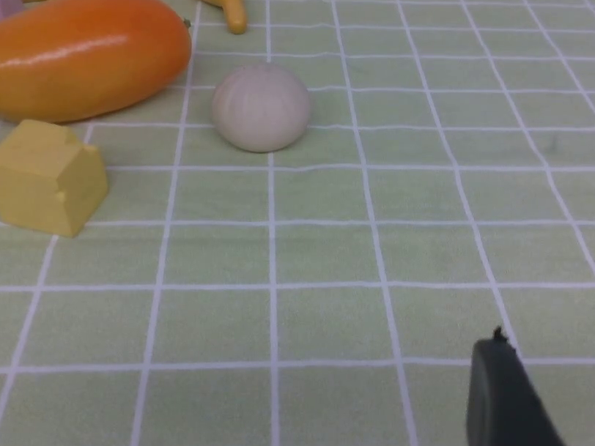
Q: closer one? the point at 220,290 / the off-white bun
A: point at 220,290
